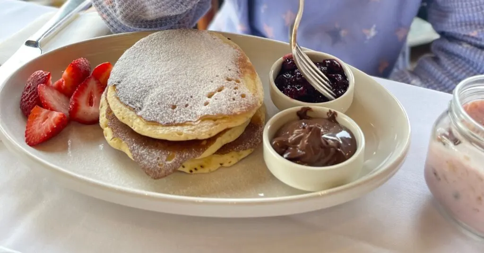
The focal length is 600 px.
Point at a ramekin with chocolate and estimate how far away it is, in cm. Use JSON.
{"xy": [313, 148], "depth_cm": 39.9}
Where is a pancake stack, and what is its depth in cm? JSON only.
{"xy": [184, 103], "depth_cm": 43.7}
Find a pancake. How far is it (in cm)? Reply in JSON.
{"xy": [177, 151], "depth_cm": 42.2}
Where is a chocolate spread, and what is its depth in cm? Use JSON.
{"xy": [315, 140], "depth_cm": 40.1}
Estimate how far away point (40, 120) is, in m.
0.45
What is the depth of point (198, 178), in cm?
43.1
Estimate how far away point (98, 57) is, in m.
0.54
